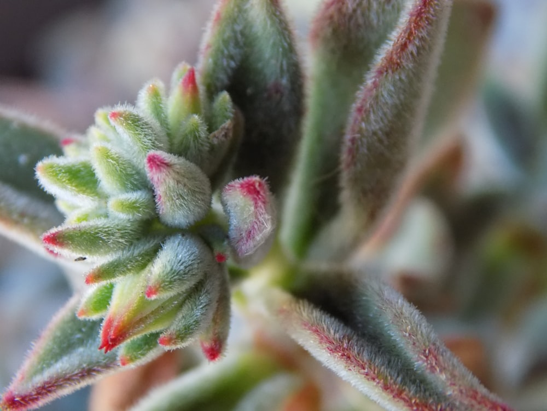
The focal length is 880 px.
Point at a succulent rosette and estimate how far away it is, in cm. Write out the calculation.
Position in the image: (156, 217)
Edge pixels: (156, 350), (158, 81)
Apparent size = √((158 − 156)² + (350 − 81)²) = 269 px
True size ≈ 2.8 cm
Depth = focal length × true size ÷ apparent size = 880 × 2.8 ÷ 269 = 9.2 cm
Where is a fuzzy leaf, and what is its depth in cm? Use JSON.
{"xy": [91, 237], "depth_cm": 8.8}
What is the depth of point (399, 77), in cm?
9.8
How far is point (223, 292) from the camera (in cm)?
9.4
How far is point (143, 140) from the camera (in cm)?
8.9
